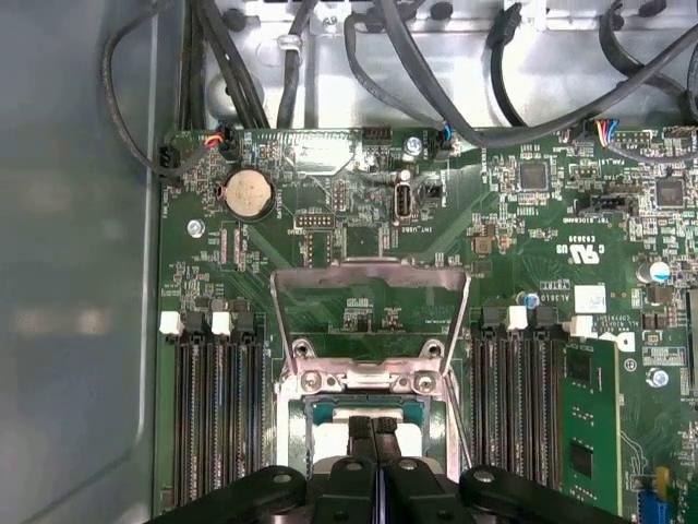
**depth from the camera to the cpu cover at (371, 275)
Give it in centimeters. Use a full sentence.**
Measured from the camera, the cpu cover at (371, 275) is 17.9cm away.

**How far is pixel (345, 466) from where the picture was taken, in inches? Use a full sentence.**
The distance from the camera to pixel (345, 466) is 4.4in.

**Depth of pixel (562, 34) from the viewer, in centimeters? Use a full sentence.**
The camera sees pixel (562, 34) at a depth of 20.5cm.

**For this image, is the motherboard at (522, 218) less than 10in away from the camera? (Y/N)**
Y

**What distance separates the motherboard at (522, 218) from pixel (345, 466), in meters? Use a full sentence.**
Going straight from the motherboard at (522, 218) to pixel (345, 466) covers 0.128m.

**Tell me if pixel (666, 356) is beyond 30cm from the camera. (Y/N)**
N

